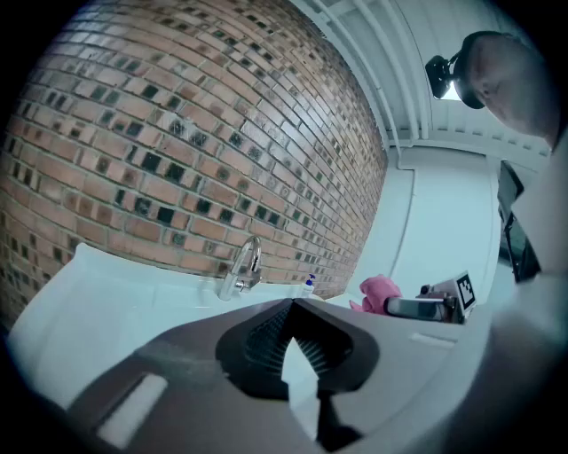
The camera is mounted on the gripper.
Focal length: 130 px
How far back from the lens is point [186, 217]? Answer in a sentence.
It's 35.5 centimetres away.

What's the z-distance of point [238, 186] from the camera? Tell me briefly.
Roughly 43.2 centimetres.

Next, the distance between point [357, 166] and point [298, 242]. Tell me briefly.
Around 74.9 centimetres.

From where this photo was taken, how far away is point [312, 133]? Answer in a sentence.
That's 56.2 centimetres.

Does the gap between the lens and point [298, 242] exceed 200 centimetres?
no

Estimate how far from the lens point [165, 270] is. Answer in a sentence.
Point [165, 270] sits about 33.4 centimetres away.

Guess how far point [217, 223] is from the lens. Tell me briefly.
Close to 42.1 centimetres.

